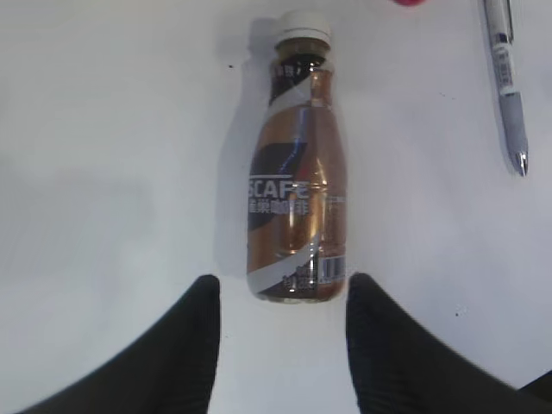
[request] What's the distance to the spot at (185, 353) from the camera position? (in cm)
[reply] Around 8.1 cm
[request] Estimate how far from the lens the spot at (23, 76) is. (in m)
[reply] Around 0.273 m
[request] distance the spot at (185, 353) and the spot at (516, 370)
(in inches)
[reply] Around 11.6 in
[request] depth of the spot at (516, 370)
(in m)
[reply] Around 0.294 m
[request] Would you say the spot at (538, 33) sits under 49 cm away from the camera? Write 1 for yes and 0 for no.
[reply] 1
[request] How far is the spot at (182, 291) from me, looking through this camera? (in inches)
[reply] Around 11.1 in
